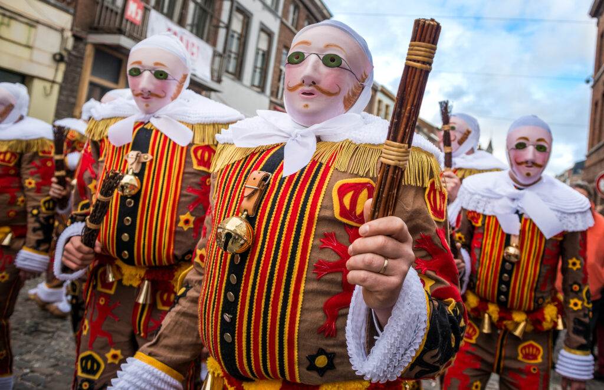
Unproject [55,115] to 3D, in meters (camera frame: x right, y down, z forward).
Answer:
(-5.49, -1.76, 10.47)

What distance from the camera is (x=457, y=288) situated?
1423mm

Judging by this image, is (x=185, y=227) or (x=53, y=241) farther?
(x=53, y=241)

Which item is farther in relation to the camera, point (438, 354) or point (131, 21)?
point (131, 21)

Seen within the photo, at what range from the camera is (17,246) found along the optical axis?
3.75m

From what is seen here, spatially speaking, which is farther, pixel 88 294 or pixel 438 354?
pixel 88 294

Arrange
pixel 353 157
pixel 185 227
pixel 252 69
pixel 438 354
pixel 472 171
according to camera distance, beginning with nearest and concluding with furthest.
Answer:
pixel 438 354, pixel 353 157, pixel 185 227, pixel 472 171, pixel 252 69

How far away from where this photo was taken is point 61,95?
1050 cm

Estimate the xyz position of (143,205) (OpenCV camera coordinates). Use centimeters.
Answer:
(-89, 6, 265)

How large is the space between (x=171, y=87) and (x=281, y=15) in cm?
1657

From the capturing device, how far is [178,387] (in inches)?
71.2

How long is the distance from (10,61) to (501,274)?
9.96 m

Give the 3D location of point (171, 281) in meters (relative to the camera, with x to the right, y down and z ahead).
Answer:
(-0.75, 0.50, 2.71)

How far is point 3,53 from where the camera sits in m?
9.14

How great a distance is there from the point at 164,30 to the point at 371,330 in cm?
1262

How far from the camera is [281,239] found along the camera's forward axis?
1.47 metres

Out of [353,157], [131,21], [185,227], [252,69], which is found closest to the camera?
[353,157]

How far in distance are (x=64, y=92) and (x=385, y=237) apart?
37.1 ft

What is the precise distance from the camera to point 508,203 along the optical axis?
3.12 m

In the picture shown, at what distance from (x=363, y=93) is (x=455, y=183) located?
66.9 inches

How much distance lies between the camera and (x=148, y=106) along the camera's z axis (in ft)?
9.36

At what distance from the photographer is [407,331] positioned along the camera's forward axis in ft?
3.79

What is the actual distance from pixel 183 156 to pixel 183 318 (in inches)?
45.6
